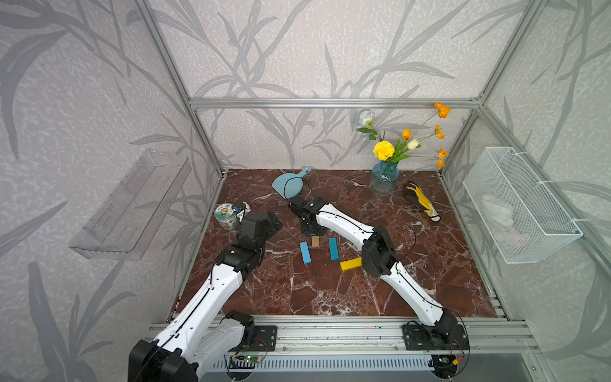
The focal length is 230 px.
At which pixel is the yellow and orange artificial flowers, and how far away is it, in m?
(384, 149), 0.890 m
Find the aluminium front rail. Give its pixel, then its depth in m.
(340, 335), 0.767 m
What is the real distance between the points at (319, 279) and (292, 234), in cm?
22.4
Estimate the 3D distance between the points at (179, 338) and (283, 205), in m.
0.722
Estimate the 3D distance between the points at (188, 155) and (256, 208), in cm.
36.8
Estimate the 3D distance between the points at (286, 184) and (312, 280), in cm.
37.2
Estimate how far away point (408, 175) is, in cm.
122.2
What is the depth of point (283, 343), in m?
0.750
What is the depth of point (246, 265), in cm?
55.2
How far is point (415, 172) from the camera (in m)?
1.235
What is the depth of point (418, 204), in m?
1.069
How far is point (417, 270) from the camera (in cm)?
89.5
